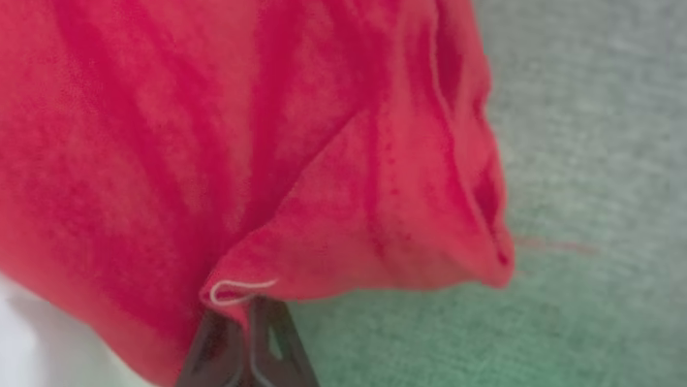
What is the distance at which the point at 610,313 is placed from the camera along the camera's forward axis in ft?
0.319

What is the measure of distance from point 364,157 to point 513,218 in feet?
0.102

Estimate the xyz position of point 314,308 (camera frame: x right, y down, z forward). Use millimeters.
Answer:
(-6, 23, 96)

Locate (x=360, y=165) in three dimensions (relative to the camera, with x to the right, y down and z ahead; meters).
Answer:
(0.003, -0.005, 0.084)

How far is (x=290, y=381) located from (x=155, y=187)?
0.142 ft

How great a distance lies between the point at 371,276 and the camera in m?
0.087

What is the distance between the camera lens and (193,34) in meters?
0.084

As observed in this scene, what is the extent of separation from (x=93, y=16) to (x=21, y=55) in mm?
16

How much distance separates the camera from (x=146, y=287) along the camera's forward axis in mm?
86

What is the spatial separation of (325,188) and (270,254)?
15 millimetres

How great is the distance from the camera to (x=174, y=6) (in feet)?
0.275

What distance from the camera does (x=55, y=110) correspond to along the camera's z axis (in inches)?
3.29

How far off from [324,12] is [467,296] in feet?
0.192

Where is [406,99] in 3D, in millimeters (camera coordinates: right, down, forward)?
(10, -15, 84)

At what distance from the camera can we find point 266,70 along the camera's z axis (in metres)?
0.086

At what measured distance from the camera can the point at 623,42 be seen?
9.6 cm

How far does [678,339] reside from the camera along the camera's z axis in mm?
98
